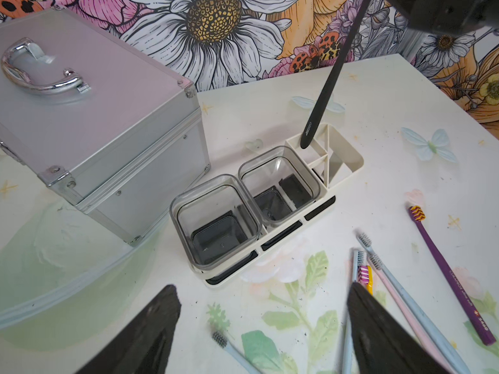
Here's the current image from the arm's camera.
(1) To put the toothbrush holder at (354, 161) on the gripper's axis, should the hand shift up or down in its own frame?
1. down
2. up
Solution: 1
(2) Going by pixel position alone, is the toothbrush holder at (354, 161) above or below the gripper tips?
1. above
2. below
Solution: 1
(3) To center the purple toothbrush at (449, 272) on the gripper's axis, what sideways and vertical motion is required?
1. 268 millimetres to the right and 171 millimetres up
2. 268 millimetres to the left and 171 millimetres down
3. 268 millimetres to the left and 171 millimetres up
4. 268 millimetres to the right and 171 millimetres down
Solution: 4
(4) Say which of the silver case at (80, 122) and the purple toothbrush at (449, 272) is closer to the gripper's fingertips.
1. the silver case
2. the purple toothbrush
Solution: 1
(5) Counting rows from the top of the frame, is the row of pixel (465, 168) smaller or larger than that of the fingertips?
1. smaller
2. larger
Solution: 1
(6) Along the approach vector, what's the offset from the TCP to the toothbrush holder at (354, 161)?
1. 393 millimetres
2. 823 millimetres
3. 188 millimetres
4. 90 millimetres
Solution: 3
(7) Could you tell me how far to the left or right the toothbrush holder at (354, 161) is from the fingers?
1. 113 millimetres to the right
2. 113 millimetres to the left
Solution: 1
